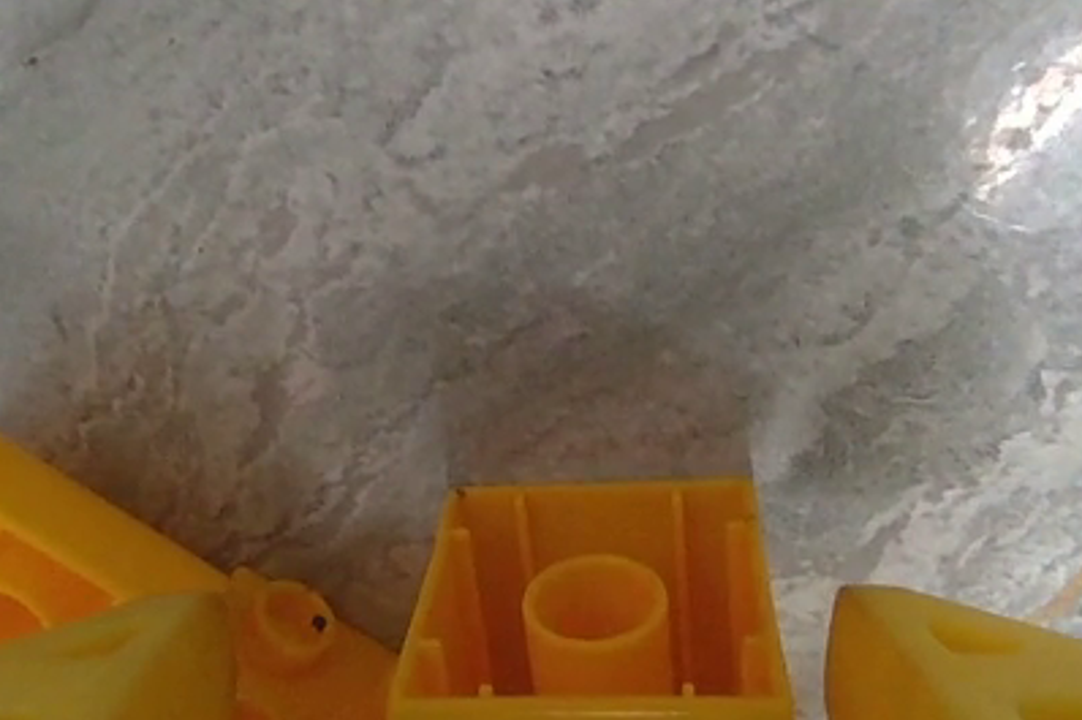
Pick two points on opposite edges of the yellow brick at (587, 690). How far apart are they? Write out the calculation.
Actual size ~ 3.0 cm
Edges: (395, 690), (787, 690)
Size in pixels = 787 - 395 = 392 px
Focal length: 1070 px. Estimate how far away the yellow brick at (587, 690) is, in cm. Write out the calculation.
Depth = focal length * actual size / size in pixels = 1070 * 3.0 / 392 = 8.2 cm
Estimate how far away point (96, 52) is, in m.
0.100
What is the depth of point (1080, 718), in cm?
6.9
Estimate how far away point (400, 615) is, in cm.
12.0
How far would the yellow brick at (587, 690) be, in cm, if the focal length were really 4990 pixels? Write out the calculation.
Depth = focal length * actual size / size in pixels = 4990 * 3.0 / 392 = 38.2 cm
